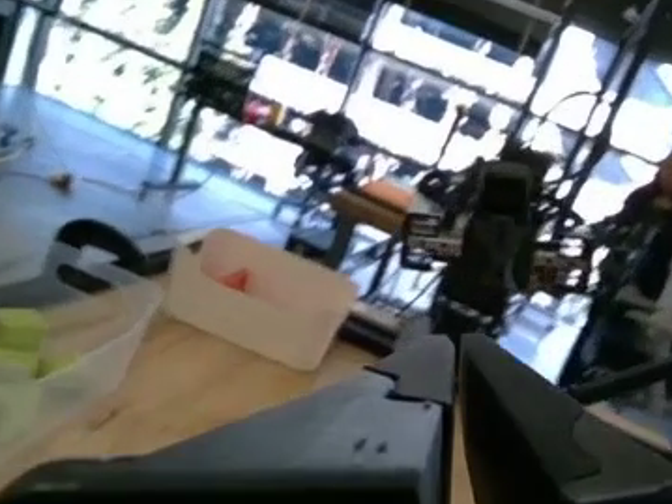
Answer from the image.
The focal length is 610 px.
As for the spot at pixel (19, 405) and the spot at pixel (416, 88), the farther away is the spot at pixel (416, 88).
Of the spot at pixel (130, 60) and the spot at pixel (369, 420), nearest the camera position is the spot at pixel (369, 420).
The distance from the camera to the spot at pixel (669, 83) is four hundred seventeen centimetres.
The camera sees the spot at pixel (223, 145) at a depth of four hundred fifty-two centimetres.
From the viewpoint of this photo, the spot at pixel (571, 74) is four hundred twenty-three centimetres away.
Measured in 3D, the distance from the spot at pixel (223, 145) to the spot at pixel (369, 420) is four hundred fifty-nine centimetres.
